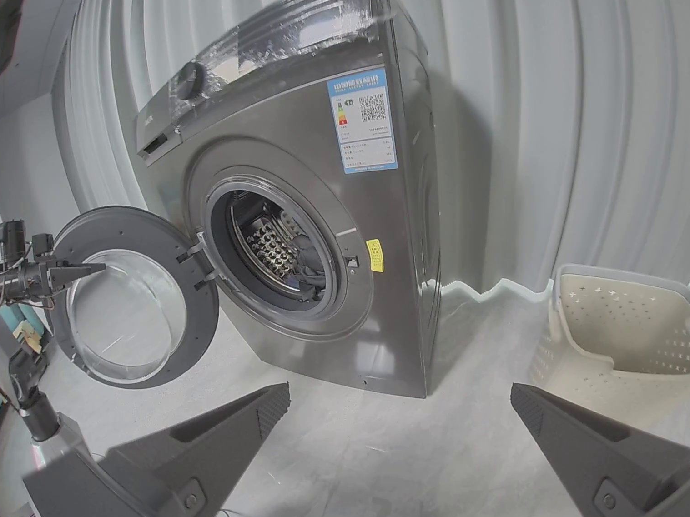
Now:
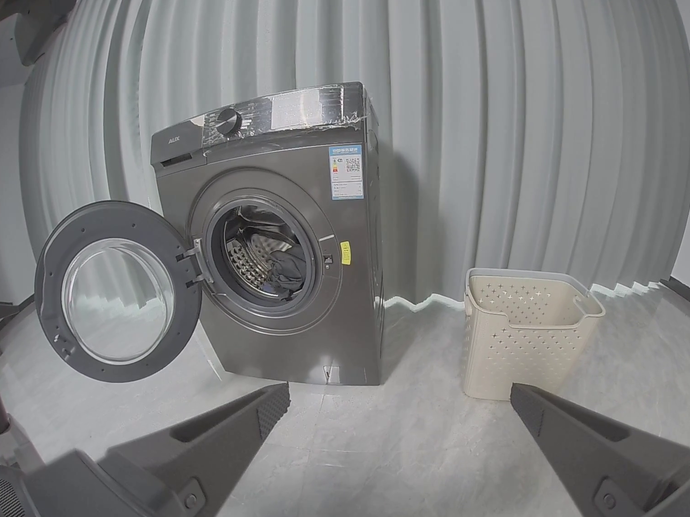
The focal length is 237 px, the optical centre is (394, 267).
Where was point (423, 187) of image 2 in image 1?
[496, 138]
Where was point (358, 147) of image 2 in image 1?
[378, 73]
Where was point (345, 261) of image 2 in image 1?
[376, 267]
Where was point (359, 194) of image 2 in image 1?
[388, 161]
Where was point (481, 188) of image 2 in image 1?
[574, 141]
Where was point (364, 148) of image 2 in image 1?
[392, 76]
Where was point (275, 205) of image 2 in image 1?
[269, 188]
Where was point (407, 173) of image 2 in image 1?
[474, 119]
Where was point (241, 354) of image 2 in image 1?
[273, 350]
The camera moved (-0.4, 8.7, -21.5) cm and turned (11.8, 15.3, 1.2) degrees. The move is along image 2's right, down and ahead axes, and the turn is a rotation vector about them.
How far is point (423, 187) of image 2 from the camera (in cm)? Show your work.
Match in image 1: (496, 138)
Lens distortion: too large to triangulate
Estimated depth ≈ 101.7 cm
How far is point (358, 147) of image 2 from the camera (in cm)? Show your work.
Match in image 1: (378, 73)
Lens distortion: too large to triangulate
Estimated depth ≈ 44.5 cm
